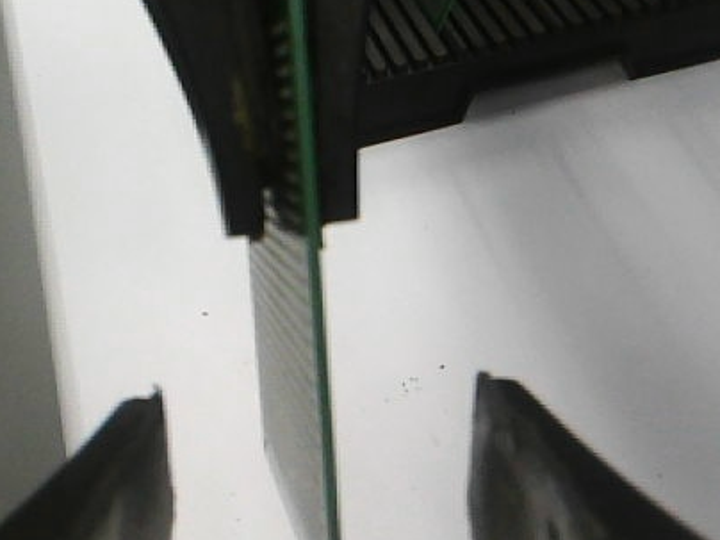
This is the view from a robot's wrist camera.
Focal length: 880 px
what is distance of the point at (293, 428) to the camera
Answer in metres.
Answer: Close to 0.140 m.
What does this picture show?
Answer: A thin, green-edged panel stands upright in a dark slotted holder above a white surface, with two blurry dark gripper fingers at the bottom.
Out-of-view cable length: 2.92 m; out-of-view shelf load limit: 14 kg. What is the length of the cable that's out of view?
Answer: 2.92 m
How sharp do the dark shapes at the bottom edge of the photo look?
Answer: Blurry and out of focus
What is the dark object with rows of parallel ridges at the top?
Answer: A slotted rack or holder
